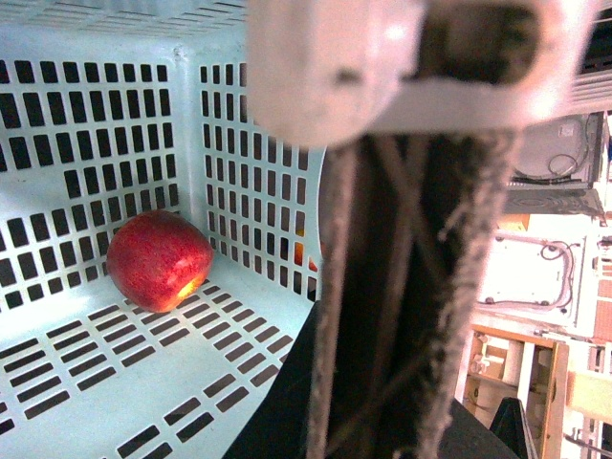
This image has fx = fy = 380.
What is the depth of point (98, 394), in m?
0.235
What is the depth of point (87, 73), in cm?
25.4
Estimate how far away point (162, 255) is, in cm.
27.5
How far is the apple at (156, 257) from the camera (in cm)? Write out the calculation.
Physical size ≈ 7.0 cm
Opposite edges: (124, 225), (192, 293)
Size in the image = √((192 − 124)² + (293 − 225)²) = 96 px
Depth = focal length × physical size ÷ size in the image = 380 × 7.0 ÷ 96 = 27.7 cm
